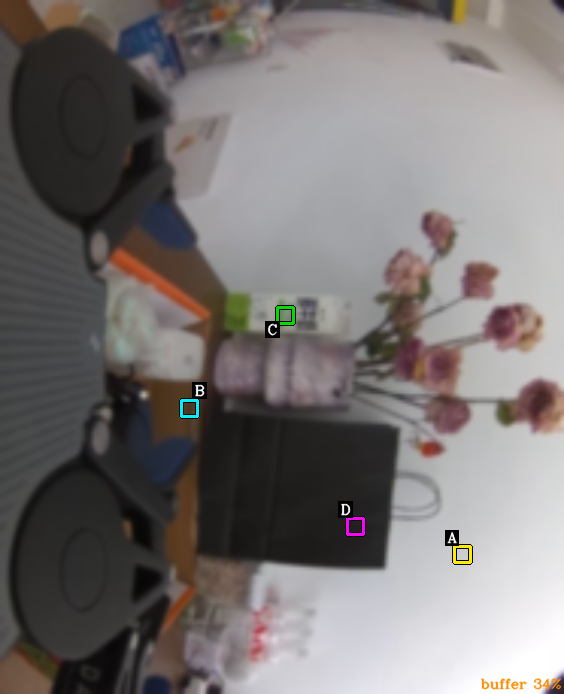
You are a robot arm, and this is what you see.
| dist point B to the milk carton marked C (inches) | 12 |
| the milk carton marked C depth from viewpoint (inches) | 23 |
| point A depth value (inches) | 19 |
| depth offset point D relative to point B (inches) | 5 |
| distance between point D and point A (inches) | 12 |
